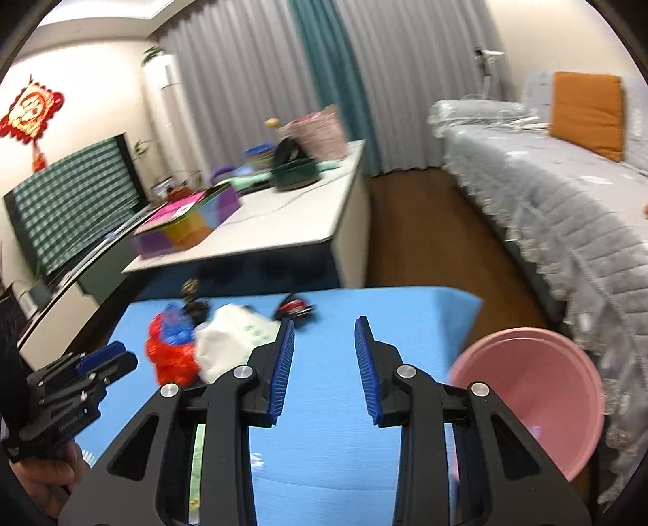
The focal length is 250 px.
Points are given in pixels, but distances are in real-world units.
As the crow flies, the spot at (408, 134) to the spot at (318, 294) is 75.7 inches.
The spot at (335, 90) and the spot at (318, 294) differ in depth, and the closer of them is the spot at (318, 294).
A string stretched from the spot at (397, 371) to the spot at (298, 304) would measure 11.8 inches.
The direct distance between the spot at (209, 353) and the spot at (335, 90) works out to 80.7 inches.
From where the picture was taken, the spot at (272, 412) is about 2.4 inches away.
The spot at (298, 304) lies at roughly 14.3 inches from the camera.
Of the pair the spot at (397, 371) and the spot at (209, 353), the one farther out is the spot at (209, 353).
